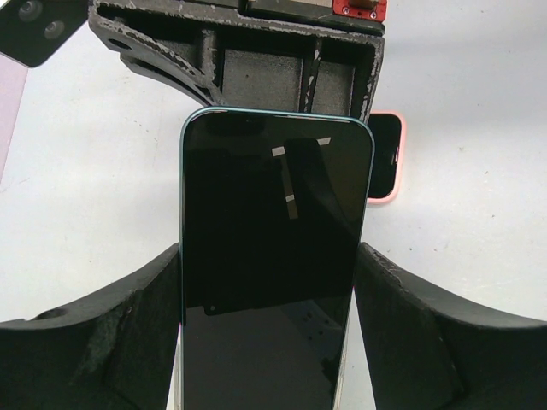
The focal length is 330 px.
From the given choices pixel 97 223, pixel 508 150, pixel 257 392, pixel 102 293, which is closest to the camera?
pixel 102 293

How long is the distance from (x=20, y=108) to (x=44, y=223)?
0.694 ft

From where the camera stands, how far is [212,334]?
0.440ft

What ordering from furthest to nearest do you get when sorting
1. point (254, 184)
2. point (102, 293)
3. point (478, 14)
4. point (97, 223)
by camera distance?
point (97, 223)
point (478, 14)
point (254, 184)
point (102, 293)

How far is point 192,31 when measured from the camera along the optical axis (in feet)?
0.375

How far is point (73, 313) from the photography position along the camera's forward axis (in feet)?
0.246

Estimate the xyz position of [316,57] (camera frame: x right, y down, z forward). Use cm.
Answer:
(1.5, -5.5, 12.1)

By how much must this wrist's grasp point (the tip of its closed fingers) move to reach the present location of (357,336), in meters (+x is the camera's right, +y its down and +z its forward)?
(0.064, 0.081, 0.105)

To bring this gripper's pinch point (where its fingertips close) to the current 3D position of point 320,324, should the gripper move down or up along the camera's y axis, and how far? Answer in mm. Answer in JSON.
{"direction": "down", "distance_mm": 31}

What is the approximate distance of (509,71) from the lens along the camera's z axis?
0.800 feet

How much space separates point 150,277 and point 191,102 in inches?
12.04

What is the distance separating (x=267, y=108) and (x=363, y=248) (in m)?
0.067

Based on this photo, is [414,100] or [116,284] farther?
[414,100]

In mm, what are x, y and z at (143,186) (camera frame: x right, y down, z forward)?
(-151, -24, 376)

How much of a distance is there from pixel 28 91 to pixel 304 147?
0.578 metres

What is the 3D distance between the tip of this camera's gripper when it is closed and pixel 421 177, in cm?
16.1

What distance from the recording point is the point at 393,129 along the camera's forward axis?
10.36 inches

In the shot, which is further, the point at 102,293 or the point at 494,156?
the point at 494,156

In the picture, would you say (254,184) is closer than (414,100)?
Yes

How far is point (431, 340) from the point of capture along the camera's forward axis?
0.069 meters

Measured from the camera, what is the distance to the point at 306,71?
0.412 feet

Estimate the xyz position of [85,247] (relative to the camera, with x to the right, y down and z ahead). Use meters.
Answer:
(-0.230, 0.047, 0.397)

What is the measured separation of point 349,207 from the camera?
13.0 centimetres

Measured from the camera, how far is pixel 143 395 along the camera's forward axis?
8.6 cm

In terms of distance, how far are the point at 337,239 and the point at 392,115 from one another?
0.565ft

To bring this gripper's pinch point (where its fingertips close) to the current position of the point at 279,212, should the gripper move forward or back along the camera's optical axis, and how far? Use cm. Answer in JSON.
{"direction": "back", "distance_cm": 2.3}

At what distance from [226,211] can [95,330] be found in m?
0.067
